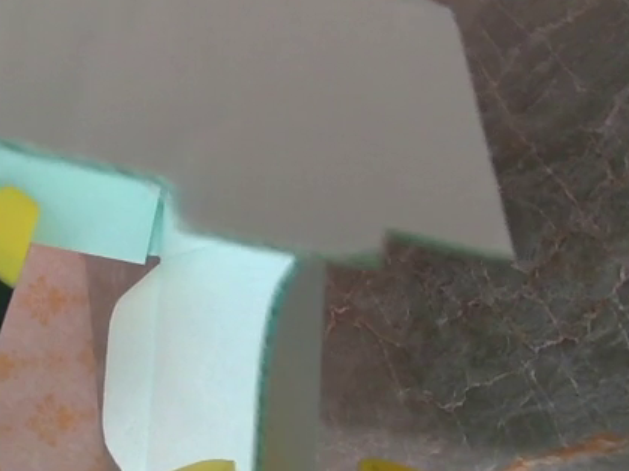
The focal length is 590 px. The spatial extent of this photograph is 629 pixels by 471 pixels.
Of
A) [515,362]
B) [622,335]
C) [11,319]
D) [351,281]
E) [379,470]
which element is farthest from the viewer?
[11,319]

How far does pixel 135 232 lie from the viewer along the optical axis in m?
0.23

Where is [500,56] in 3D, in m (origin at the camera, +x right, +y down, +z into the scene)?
(0.061, -0.059, 0.198)

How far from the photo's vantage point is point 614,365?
167mm

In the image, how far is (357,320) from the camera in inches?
10.25

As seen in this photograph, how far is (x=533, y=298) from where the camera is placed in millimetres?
188

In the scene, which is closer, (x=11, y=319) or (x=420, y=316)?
(x=420, y=316)

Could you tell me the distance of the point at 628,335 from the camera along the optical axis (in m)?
0.16

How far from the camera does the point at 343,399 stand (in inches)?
10.58

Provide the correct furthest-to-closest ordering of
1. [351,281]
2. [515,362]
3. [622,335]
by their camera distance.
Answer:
[351,281] → [515,362] → [622,335]

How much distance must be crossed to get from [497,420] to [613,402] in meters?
0.04

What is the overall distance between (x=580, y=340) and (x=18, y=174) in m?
0.20

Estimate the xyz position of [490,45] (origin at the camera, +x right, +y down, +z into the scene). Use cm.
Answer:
(5.9, -6.4, 20.1)

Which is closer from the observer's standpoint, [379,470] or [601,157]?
[379,470]

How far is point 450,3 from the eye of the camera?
0.22 m

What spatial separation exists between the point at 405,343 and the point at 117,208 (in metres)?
0.13

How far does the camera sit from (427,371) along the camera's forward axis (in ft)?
0.74

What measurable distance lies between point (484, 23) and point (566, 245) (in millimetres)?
81

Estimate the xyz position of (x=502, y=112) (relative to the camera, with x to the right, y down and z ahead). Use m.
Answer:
(0.062, -0.040, 0.198)

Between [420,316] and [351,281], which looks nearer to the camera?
[420,316]

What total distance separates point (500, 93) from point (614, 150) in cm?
4.5

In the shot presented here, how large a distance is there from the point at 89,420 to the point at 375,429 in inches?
21.68

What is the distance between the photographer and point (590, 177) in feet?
0.57
